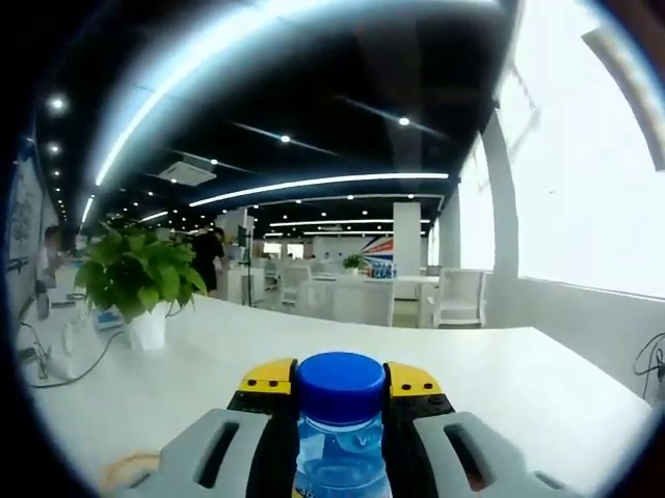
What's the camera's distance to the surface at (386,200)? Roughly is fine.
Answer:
Depth: 16 feet.
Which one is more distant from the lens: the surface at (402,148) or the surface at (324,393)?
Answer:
The surface at (402,148) sits farther back.
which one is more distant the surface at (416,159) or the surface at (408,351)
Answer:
The surface at (416,159) is the more distant one.
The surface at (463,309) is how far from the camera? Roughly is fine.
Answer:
The depth is 6 feet.
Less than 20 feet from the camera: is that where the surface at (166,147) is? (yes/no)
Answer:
yes
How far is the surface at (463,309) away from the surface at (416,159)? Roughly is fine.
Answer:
Roughly 9 feet in a straight line.
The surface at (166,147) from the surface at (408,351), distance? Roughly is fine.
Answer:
approx 13 feet
